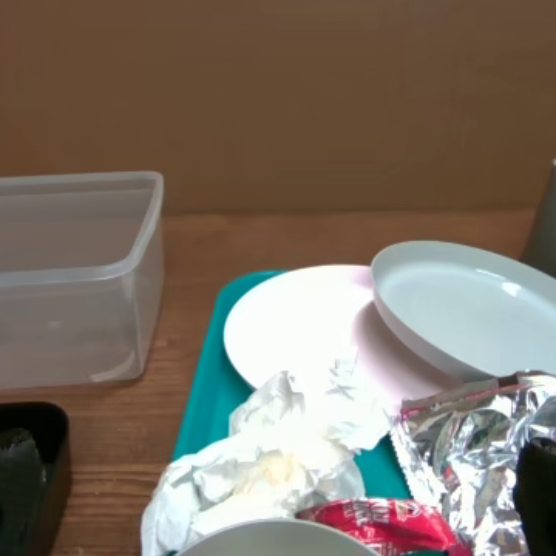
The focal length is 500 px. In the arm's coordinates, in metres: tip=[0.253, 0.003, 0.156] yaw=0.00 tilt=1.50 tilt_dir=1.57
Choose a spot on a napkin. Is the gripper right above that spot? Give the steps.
Napkin: pixel (264, 454)
Where the gripper would land: below the picture
Offset right in the picture ≈ -0.007 m
Offset up in the picture ≈ 0.103 m
Picture right, in the arm's axes = (cos(yaw), sin(yaw)) = (cos(0.00), sin(0.00)) = (1.000, 0.000)
Picture up, in the arm's axes = (-sin(yaw), cos(yaw)) = (0.000, 1.000)
Move = offset right · picture right + offset up · picture up = -0.007 · (1.000, 0.000) + 0.103 · (0.000, 1.000) = (-0.007, 0.103) m
Goal = tip + move = (0.253, 0.003) + (-0.007, 0.103) = (0.246, 0.106) m
Length of the move = √((-0.007)² + 0.103²) = 0.103 m
Lined up (within 0.02 m)? 0.103 ≥ 0.02, so no
